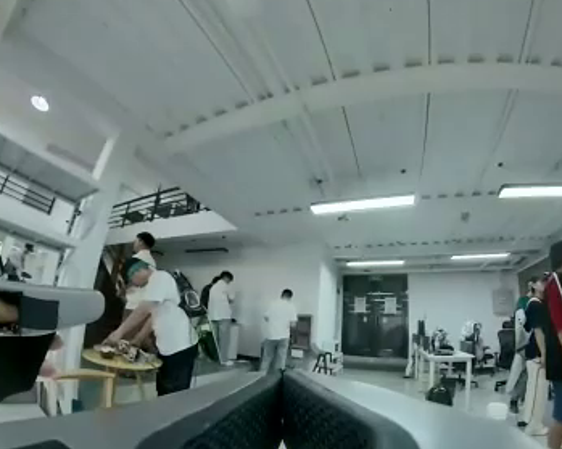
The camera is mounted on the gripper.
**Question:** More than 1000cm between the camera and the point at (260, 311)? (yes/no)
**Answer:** No

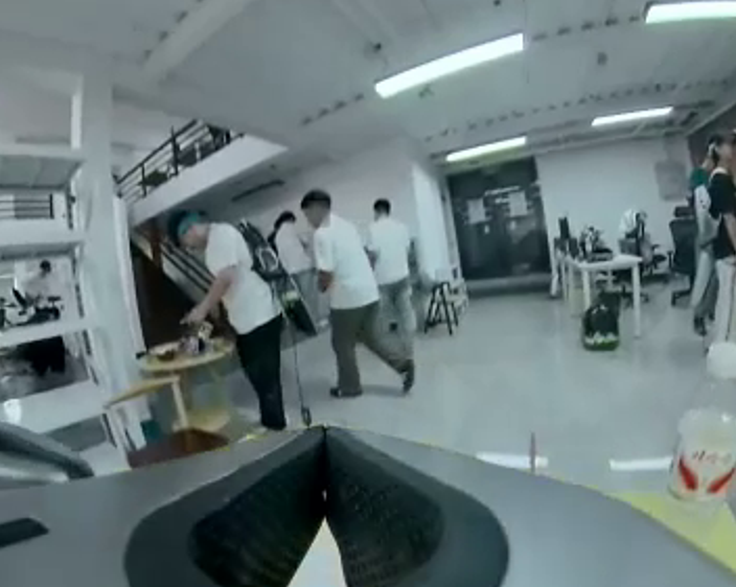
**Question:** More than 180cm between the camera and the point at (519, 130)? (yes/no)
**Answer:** Yes

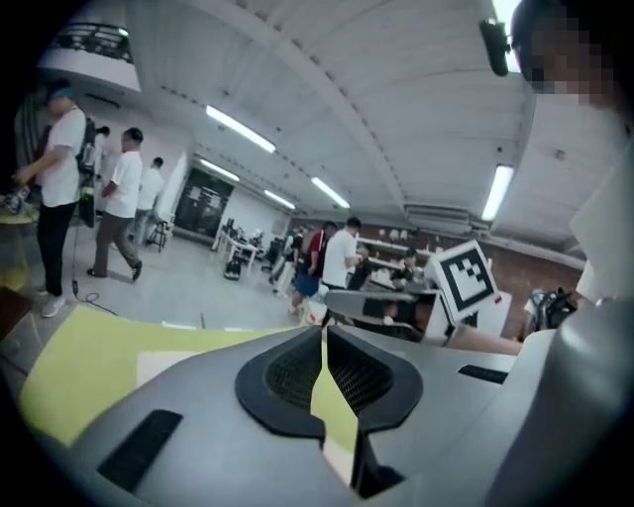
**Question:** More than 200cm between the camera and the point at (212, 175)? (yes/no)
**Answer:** Yes

